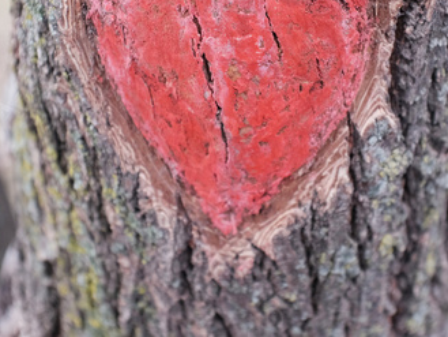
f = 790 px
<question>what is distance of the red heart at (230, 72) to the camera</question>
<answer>Around 15.3 in.</answer>
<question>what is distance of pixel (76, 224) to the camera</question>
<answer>Around 18.3 in.</answer>
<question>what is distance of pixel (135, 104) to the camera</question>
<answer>Around 16.3 in.</answer>
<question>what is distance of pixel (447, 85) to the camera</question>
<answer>Around 16.5 in.</answer>
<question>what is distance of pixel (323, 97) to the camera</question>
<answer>Around 15.8 in.</answer>
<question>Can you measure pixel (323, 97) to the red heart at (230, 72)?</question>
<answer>Close to 2.0 in.</answer>
